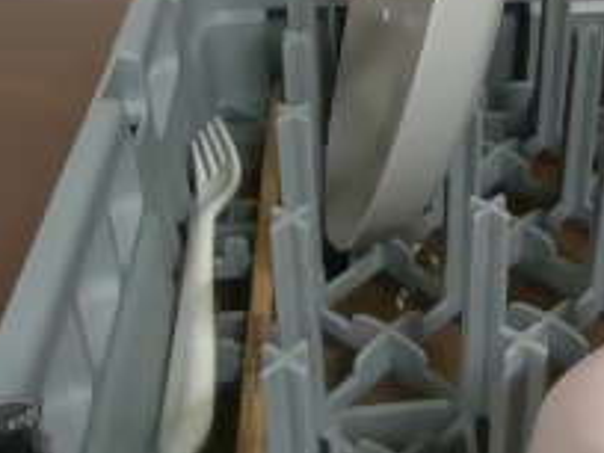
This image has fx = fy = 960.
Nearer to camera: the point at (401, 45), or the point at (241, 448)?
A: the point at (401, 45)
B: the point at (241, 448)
B

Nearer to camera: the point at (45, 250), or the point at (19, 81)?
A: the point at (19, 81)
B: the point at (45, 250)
B

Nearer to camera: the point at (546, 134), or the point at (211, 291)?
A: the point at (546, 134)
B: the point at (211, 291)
B

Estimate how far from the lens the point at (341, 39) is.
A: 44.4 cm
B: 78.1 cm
A

